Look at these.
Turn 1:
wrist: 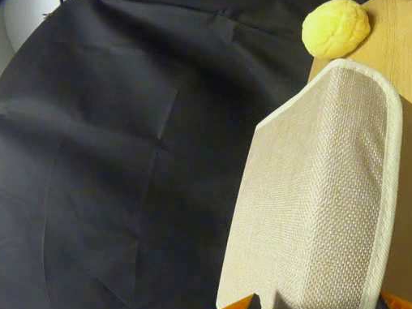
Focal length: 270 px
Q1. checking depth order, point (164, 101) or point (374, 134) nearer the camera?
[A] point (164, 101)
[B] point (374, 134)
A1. B

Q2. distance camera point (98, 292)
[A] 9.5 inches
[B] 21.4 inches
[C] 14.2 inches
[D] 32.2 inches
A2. D

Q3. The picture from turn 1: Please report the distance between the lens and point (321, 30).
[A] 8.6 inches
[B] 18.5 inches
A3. B

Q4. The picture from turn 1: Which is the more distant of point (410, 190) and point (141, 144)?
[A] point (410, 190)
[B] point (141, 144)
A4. B

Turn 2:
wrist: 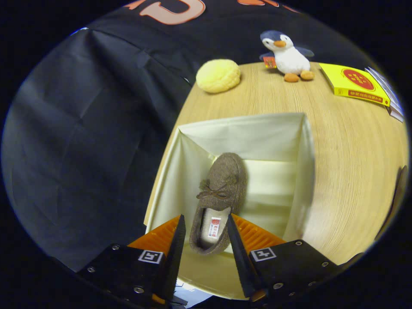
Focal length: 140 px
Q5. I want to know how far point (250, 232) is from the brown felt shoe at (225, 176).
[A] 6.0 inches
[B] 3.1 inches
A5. A

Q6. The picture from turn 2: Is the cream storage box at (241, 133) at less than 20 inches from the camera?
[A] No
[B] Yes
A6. B

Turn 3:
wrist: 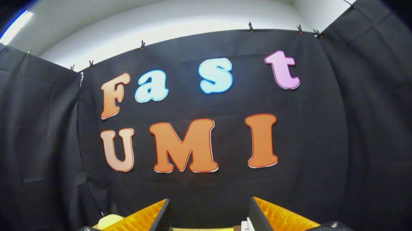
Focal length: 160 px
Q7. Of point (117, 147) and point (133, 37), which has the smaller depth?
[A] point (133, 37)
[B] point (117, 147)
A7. B

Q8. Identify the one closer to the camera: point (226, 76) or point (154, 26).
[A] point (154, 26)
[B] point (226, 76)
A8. B

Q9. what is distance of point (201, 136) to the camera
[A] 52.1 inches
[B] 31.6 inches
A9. B

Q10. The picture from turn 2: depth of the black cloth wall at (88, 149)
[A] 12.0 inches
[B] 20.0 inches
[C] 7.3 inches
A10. B

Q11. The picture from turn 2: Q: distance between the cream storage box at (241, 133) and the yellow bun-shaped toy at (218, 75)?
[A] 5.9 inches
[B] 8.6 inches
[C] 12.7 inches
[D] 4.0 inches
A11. C

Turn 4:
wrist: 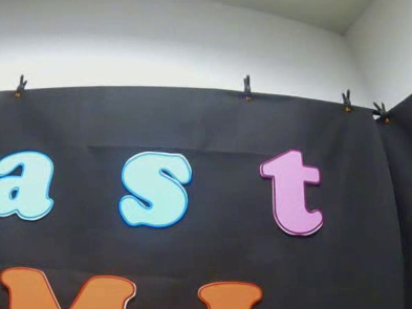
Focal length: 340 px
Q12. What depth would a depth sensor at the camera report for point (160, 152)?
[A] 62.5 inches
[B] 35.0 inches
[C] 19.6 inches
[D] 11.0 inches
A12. B

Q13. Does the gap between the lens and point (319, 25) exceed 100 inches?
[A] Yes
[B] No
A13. B

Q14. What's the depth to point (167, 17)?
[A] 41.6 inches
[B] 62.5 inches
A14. B

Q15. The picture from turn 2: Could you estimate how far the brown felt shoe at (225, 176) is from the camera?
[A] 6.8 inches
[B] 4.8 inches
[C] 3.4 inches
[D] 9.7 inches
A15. D

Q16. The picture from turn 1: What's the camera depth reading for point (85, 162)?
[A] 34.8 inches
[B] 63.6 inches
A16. A

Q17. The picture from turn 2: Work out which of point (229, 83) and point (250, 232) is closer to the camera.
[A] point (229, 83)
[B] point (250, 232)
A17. B

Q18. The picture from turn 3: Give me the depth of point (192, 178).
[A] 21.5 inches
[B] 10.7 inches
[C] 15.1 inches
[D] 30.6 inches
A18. D

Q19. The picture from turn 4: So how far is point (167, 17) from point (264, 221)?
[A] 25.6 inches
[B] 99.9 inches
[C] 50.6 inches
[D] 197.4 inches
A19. C

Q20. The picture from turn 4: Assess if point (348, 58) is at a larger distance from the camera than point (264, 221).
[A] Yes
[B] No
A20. A

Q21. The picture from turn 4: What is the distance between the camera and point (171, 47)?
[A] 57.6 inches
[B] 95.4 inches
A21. A

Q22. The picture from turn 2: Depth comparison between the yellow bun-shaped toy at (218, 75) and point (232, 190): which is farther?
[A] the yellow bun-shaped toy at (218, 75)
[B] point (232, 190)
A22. A

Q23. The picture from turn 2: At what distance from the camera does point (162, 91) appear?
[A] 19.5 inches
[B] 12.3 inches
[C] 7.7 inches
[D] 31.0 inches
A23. D

